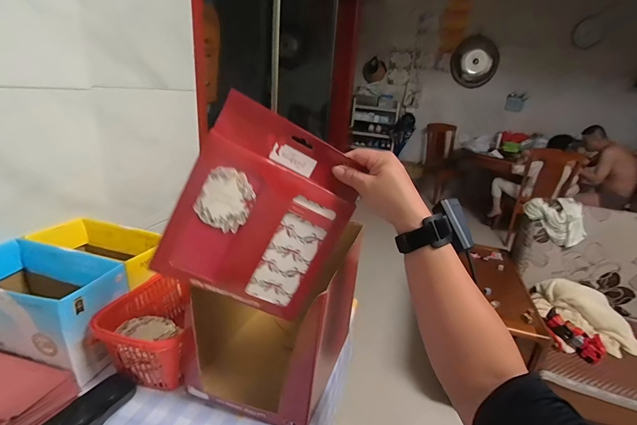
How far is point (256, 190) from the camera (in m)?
0.397
